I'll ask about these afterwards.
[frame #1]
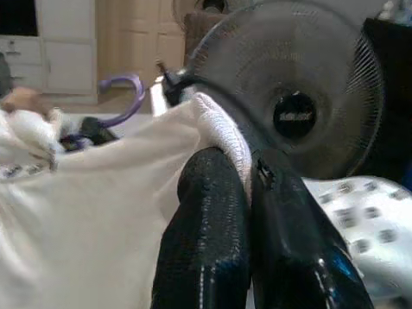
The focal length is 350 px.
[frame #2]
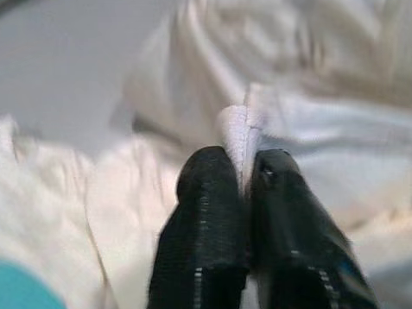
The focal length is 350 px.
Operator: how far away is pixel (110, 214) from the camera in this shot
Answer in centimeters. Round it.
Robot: 29 centimetres
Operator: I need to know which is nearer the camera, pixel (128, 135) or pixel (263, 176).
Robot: pixel (263, 176)
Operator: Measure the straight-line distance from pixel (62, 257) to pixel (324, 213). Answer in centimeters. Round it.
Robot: 22 centimetres
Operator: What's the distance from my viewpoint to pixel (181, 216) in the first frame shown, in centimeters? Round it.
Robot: 7 centimetres
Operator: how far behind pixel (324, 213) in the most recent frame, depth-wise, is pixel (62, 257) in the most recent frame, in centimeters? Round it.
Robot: 18 centimetres
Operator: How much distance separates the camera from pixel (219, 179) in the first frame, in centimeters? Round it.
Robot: 7 centimetres
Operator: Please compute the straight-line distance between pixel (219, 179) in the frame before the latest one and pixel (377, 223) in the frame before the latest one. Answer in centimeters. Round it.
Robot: 13 centimetres
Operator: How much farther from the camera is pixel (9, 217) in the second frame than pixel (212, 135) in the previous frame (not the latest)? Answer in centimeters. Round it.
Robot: 18 centimetres
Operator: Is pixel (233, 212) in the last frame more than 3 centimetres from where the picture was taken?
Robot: yes
